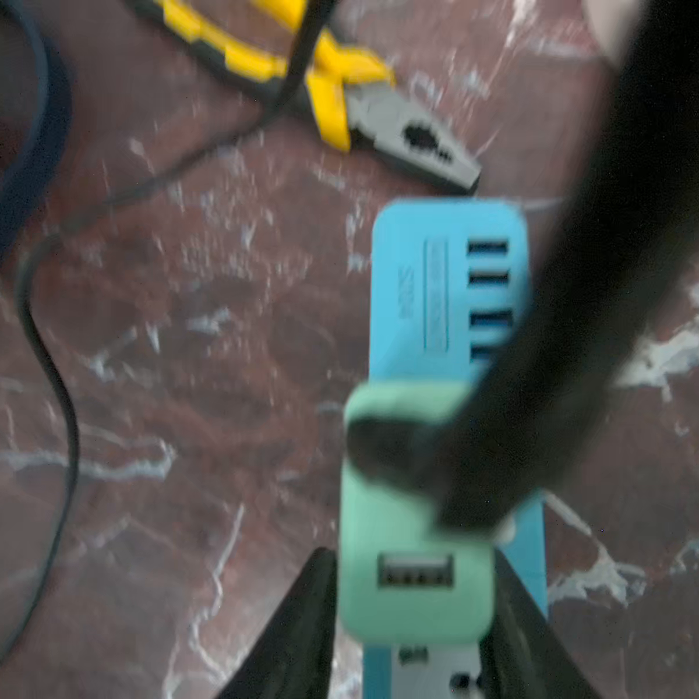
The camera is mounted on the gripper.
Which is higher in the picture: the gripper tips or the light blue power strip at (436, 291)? the light blue power strip at (436, 291)
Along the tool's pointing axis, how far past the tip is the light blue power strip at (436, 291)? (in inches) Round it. 2 in
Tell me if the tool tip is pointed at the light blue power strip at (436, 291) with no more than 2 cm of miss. no
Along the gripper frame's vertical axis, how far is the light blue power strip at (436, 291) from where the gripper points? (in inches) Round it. up by 2 in
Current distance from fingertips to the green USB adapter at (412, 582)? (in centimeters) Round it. 3 cm
